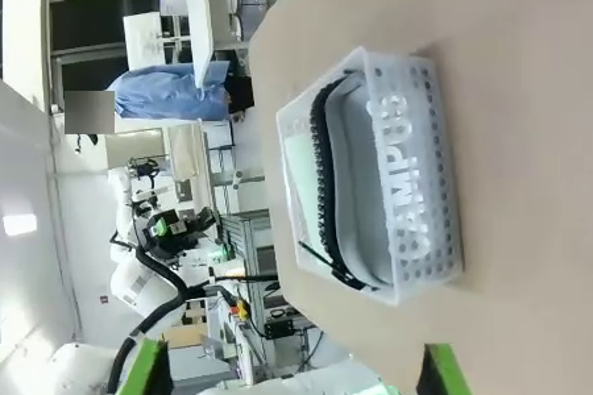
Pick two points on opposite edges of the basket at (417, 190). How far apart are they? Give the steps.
Physical size ≈ 21.0 cm
Edges: (353, 51), (385, 300)
Apparent size = sqrt((385 - 353)^2 + (300 - 51)^2) = 251 px
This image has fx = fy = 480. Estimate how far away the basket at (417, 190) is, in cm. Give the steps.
Distance from the camera = focal length * physical size / apparent size = 480 * 21.0 / 251 = 40.2 cm
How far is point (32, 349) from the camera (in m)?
3.893
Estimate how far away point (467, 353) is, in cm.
39.3
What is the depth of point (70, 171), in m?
5.584
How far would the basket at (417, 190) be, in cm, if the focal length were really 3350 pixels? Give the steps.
Distance from the camera = focal length * physical size / apparent size = 3350 * 21.0 / 251 = 280.3 cm
